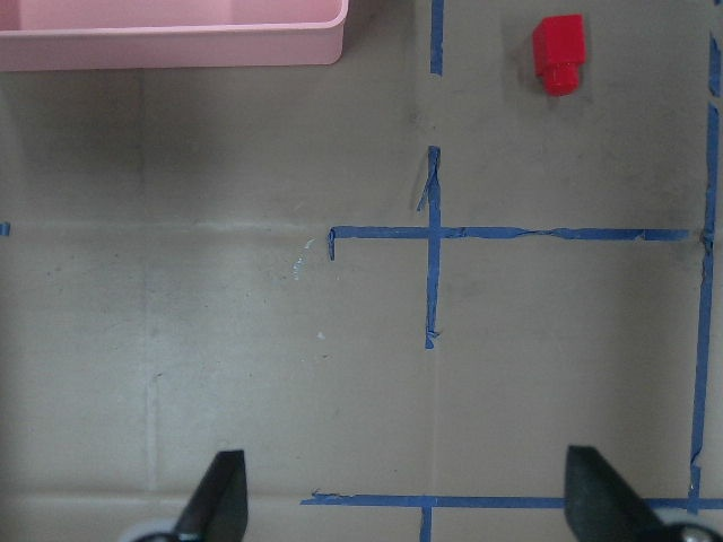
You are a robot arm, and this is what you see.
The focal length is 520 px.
Taking depth into account, the red block located at (558, 50) and point (537, 79) are 3.5 cm apart.
The distance of point (189, 227) from point (316, 20) is about 20.5 cm.
Along the camera's viewing axis, the red block located at (558, 50) is 40.9 cm out.
In camera coordinates, point (446, 84) has a depth of 44.2 cm.
